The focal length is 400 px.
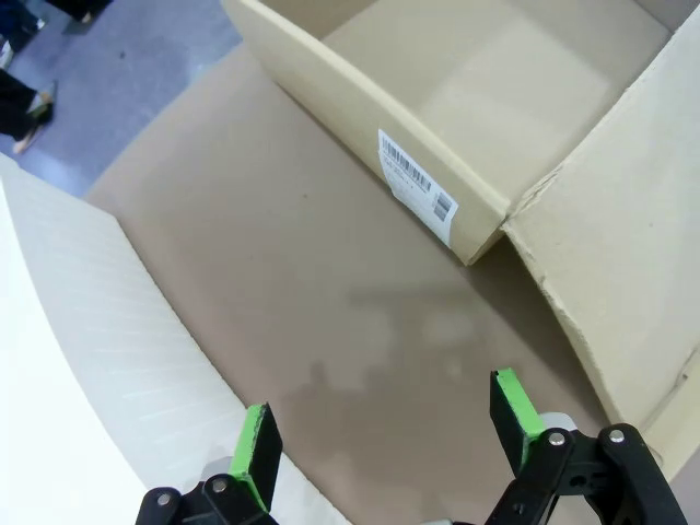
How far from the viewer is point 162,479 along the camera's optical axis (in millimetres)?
134

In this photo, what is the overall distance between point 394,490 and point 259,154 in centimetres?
26.1

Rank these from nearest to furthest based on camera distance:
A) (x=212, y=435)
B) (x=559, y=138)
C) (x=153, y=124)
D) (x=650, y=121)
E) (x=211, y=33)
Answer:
1. (x=650, y=121)
2. (x=212, y=435)
3. (x=559, y=138)
4. (x=153, y=124)
5. (x=211, y=33)

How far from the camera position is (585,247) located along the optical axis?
137mm

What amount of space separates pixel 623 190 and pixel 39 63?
10.236ft

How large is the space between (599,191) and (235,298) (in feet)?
0.775

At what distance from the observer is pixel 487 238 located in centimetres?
16.4

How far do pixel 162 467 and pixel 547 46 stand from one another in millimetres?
372

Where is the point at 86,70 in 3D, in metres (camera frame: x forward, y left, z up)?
(1.697, 1.488, 1.120)

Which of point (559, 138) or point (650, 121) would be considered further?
point (559, 138)

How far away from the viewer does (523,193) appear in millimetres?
247

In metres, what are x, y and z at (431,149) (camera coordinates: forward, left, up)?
(0.137, -0.029, 0.043)

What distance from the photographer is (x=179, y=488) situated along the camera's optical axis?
0.139 m

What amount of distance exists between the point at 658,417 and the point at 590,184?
20.8 cm

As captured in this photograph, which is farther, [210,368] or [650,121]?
[210,368]

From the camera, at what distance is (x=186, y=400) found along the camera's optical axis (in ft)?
0.671

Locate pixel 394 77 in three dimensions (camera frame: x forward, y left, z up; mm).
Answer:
(273, -33, 143)

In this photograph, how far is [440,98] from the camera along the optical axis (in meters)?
0.265

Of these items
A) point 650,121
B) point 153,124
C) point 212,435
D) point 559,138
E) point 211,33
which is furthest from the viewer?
point 211,33

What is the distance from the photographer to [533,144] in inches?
9.86

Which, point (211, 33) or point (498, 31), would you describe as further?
point (211, 33)

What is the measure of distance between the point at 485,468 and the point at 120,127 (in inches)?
75.89

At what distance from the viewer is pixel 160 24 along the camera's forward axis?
5.285 ft
